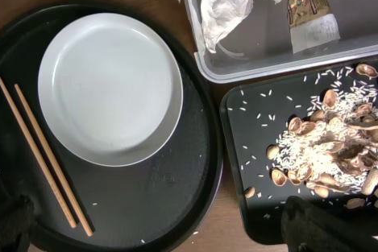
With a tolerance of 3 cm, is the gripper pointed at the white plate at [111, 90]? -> No
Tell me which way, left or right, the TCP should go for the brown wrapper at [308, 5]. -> right
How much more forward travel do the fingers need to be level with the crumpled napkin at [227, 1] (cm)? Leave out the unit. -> 22.7
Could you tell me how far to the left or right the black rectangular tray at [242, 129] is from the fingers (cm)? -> 10.3 right
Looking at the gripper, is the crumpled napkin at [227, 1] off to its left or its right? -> right
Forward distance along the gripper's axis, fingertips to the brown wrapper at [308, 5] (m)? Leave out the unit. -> 0.165
